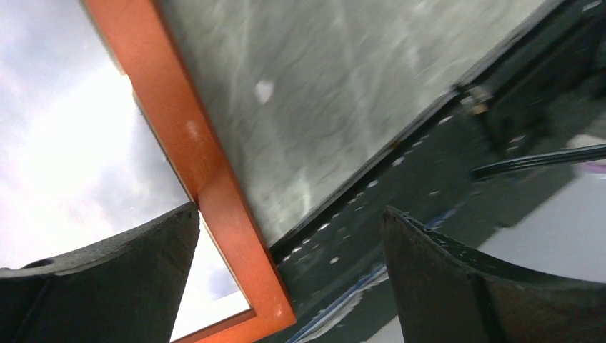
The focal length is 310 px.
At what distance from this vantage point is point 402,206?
204mm

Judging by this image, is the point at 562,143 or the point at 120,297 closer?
the point at 120,297

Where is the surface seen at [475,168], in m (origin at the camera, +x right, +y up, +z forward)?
(0.117, 0.003, 0.206)

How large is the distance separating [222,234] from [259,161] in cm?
4.4

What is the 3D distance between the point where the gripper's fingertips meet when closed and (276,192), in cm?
3.1

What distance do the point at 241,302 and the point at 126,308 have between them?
118mm

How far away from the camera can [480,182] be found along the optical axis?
0.212m

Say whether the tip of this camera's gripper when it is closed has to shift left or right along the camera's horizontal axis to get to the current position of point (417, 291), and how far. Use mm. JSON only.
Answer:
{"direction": "right", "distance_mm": 44}

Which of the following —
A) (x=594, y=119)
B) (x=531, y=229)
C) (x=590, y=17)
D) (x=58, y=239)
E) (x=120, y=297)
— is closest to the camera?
(x=120, y=297)

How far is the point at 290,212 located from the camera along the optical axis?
0.612ft

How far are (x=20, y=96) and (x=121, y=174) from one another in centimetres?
5.0

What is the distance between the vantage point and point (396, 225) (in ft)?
0.411

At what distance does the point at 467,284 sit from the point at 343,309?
172mm

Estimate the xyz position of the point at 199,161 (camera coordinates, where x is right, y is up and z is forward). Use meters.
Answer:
(-0.049, 0.006, 0.147)

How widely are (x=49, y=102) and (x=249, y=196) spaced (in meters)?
0.100

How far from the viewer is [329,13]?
0.480 feet

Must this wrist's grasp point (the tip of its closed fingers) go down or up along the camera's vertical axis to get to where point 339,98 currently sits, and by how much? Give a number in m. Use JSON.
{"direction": "up", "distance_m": 0.058}

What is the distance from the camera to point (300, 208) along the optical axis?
187 mm

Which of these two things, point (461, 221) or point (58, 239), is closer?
point (58, 239)

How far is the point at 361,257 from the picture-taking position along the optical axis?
21.3 cm

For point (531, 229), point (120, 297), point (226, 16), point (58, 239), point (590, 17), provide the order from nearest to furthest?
point (120, 297) < point (226, 16) < point (58, 239) < point (590, 17) < point (531, 229)

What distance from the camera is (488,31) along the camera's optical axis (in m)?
0.171

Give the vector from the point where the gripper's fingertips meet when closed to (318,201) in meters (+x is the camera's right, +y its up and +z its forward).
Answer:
(0.016, 0.001, 0.039)

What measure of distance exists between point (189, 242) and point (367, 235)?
0.390 feet

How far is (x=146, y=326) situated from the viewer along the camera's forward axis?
9.9 cm

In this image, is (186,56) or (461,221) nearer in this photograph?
(186,56)

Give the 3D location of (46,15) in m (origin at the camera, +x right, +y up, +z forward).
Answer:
(-0.101, 0.062, 0.120)
